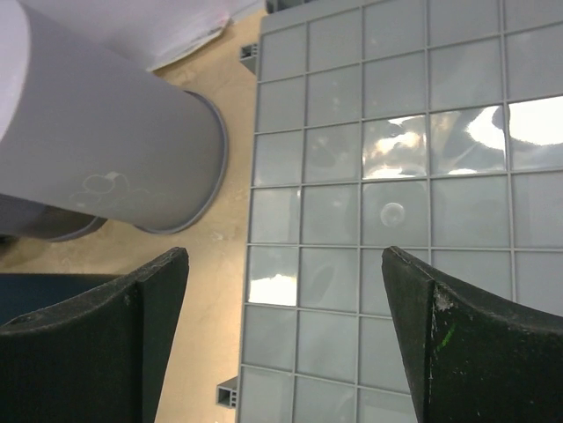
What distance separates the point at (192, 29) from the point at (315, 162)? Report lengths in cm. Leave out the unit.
45.6
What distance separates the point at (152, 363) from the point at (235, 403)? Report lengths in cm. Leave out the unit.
21.1
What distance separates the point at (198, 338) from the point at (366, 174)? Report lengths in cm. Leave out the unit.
37.5
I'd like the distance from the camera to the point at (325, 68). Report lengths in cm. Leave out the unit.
30.2
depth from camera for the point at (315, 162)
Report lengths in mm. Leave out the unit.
291
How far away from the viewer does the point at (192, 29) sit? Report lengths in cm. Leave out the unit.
59.7
